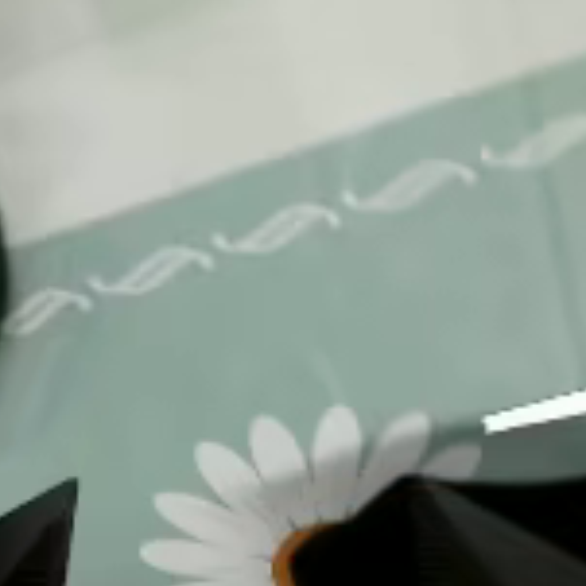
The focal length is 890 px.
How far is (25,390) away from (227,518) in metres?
0.08

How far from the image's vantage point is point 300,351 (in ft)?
0.91

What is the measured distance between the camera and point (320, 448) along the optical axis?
291 millimetres

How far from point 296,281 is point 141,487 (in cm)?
9.1

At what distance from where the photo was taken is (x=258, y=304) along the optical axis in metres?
0.27

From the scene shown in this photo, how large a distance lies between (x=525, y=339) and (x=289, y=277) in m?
0.08

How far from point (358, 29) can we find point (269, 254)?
0.221 ft

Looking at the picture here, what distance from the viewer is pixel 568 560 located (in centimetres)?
15.1

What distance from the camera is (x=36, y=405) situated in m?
0.28

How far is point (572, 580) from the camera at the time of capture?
0.465 feet

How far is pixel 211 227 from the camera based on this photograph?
25.9 centimetres

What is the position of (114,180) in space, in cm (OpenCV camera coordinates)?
(-5.1, -3.2, 25.3)

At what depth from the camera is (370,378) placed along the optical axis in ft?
0.92

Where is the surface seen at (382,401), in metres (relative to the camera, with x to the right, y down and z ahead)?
(0.028, 0.035, 0.285)

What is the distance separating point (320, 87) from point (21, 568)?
15.0 centimetres

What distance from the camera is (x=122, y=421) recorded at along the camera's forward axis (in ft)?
0.93

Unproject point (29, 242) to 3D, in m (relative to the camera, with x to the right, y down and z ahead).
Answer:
(-0.078, -0.015, 0.259)

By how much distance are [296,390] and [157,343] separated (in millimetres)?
47
